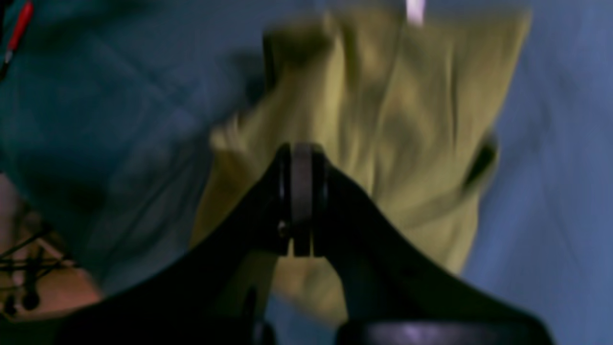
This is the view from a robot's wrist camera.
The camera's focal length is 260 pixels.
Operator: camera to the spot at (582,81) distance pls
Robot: 20 cm.
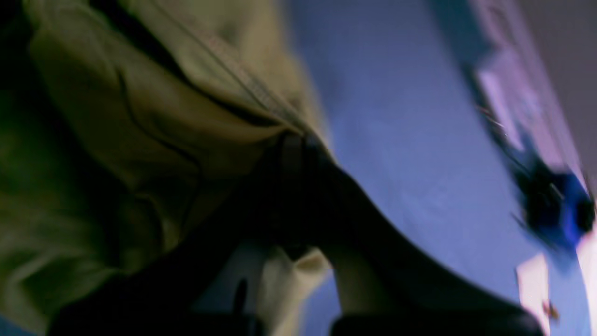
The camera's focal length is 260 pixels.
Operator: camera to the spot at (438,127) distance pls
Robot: 29 cm.
